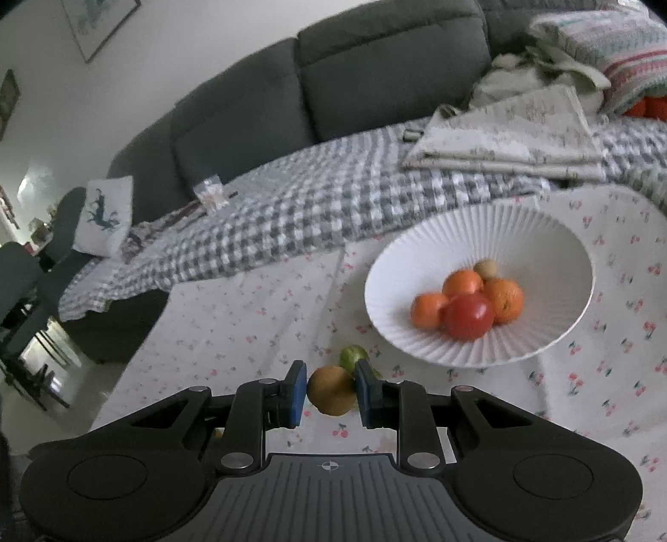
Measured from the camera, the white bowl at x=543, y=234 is 26.8 centimetres away.
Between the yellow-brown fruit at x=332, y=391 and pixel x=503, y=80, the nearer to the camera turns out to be the yellow-brown fruit at x=332, y=391.
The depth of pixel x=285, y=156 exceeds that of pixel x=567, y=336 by 76.1 centimetres.
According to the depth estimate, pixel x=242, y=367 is 34.9 centimetres from the camera.
